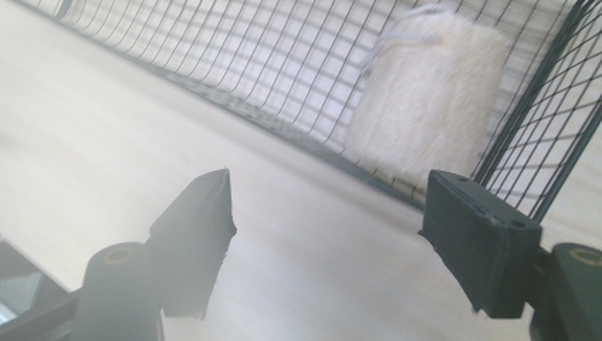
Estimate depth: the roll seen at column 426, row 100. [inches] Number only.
5.3
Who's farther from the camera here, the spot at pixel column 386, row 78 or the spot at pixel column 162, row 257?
spot at pixel column 386, row 78
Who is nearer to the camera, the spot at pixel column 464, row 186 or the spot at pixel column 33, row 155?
spot at pixel column 464, row 186
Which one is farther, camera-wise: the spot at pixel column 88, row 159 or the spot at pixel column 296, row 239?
spot at pixel column 88, row 159
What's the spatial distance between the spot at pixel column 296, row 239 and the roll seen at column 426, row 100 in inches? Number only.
4.9
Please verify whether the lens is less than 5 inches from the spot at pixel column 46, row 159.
nope
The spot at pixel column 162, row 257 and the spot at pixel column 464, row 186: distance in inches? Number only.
3.1
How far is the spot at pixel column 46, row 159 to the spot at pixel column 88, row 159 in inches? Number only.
2.0
